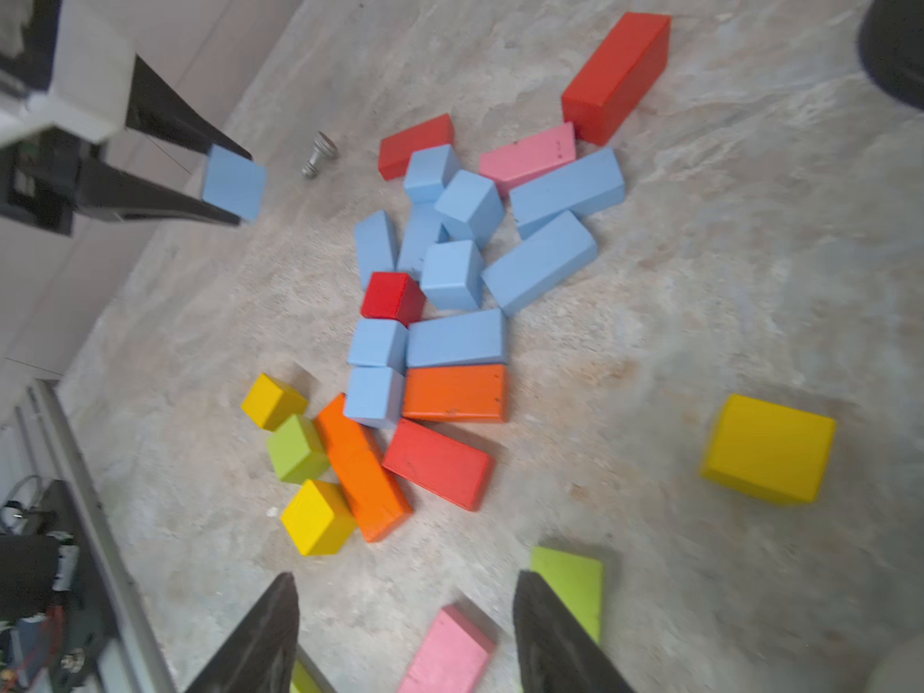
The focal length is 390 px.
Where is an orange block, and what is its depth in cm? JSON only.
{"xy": [451, 393], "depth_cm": 23.1}
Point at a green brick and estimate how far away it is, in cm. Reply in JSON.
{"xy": [297, 453], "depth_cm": 25.1}
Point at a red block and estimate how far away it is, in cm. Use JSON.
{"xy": [625, 66], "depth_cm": 22.9}
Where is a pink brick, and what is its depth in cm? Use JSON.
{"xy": [451, 658], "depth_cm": 18.7}
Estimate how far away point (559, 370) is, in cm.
22.0
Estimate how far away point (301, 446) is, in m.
0.252
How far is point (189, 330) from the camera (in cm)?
42.0
